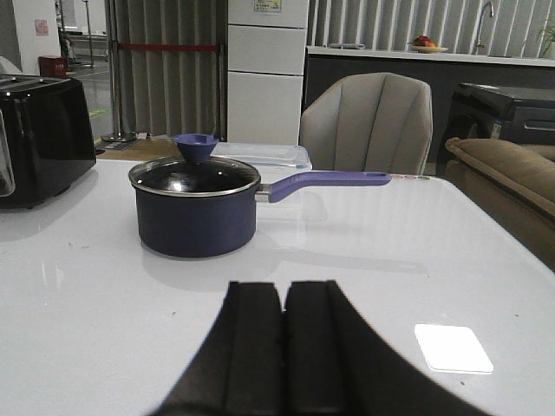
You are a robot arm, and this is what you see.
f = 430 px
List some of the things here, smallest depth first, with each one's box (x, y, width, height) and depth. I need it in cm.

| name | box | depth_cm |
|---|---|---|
| dark blue saucepan | [128, 134, 263, 123] | 50.6 |
| black toaster | [0, 75, 96, 133] | 66.9 |
| clear plastic container | [212, 142, 100, 29] | 74.3 |
| brown cushion | [446, 138, 109, 80] | 133.2 |
| beige chair | [299, 73, 133, 101] | 168.5 |

